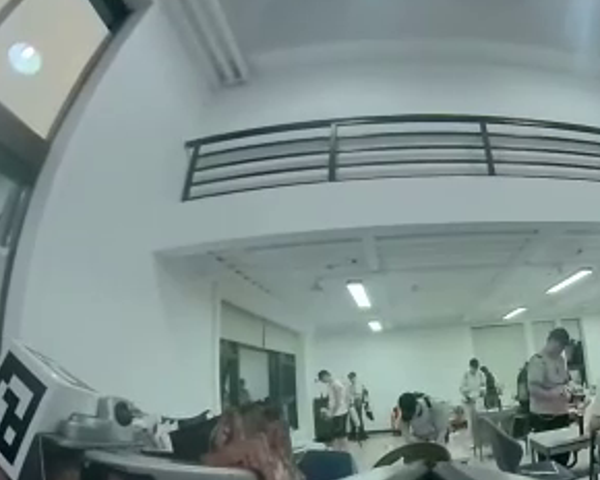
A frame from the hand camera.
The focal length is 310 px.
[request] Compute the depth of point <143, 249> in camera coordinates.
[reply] 344 centimeters
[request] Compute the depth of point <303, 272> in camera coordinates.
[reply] 480 centimeters
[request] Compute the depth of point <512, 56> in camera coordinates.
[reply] 378 centimeters
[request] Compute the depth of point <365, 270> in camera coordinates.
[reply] 456 centimeters
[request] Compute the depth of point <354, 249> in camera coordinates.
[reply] 396 centimeters
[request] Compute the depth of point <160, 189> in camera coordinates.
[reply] 379 centimeters
